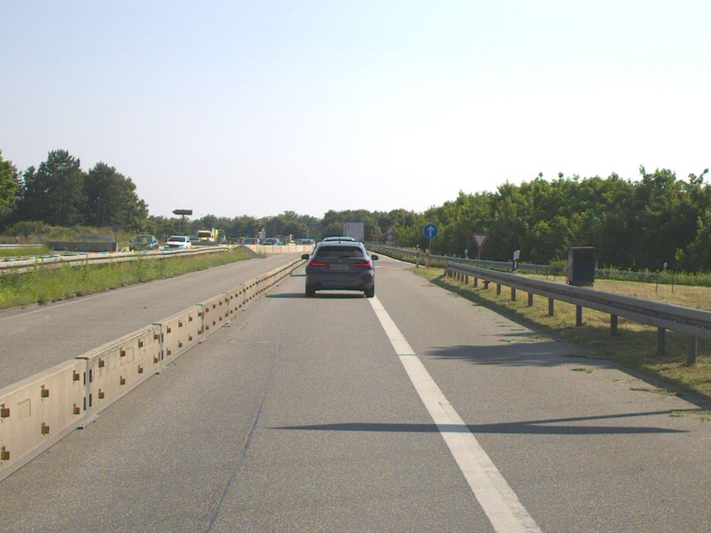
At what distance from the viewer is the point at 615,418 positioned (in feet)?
53.8

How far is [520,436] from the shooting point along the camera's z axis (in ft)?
48.5

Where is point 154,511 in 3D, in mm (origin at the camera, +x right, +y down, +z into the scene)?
(-1155, 1401, 10640)

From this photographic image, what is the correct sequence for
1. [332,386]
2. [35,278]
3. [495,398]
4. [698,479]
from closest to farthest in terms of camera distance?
[698,479] < [495,398] < [332,386] < [35,278]

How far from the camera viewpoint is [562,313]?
36156 millimetres

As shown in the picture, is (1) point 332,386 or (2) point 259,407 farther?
(1) point 332,386

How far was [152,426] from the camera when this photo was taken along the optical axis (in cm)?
1548

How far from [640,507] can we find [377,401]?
7.17 meters

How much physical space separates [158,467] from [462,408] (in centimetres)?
515

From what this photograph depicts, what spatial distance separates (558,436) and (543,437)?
162 millimetres

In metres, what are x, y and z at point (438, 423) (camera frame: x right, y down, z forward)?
(0.70, 1.33, 15.70)

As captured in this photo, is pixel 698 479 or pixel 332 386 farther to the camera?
pixel 332 386

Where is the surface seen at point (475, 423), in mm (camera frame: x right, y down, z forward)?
(1030, 1337, 15764)

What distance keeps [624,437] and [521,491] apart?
343cm

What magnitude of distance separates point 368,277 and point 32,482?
34480 mm

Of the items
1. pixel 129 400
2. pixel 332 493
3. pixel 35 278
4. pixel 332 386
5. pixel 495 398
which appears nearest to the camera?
pixel 332 493

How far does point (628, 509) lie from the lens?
10818 millimetres

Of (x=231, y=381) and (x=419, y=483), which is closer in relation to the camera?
(x=419, y=483)

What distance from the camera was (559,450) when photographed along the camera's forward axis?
1379 centimetres

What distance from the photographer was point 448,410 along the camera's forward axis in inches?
666

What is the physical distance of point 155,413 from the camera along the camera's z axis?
16.5 metres

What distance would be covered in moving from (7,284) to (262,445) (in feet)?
83.6

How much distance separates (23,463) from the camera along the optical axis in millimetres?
11246
